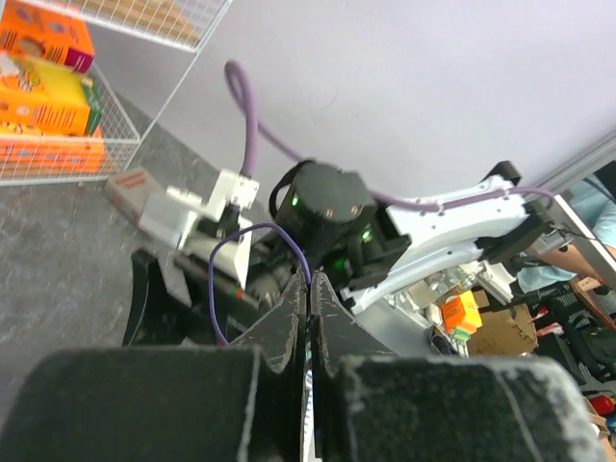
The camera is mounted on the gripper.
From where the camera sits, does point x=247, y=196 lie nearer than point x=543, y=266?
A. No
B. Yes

B

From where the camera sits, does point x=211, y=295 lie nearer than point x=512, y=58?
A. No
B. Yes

B

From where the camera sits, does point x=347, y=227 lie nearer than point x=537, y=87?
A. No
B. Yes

B

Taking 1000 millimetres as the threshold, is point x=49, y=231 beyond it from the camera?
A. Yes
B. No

B

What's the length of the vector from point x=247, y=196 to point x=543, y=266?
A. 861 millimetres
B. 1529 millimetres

B

